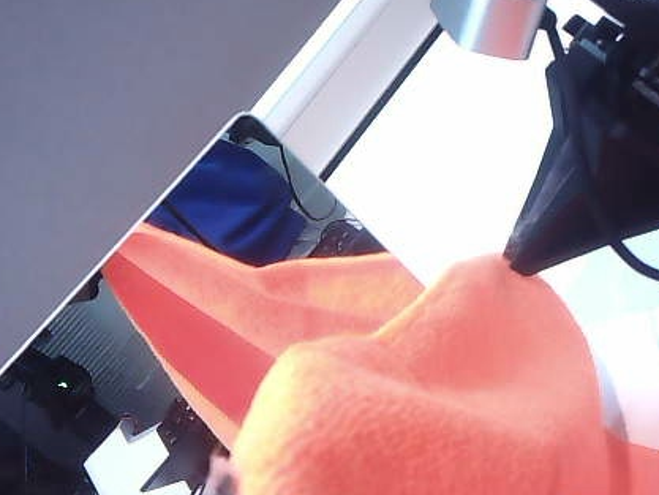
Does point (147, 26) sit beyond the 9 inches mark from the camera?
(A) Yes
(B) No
A
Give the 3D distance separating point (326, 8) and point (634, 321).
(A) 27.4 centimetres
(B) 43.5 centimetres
B
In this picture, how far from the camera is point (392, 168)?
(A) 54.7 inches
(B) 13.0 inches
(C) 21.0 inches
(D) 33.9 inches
C
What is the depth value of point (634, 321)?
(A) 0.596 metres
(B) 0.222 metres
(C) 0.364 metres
C
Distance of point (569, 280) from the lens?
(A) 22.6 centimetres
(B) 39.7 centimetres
B
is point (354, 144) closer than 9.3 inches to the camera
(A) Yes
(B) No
B
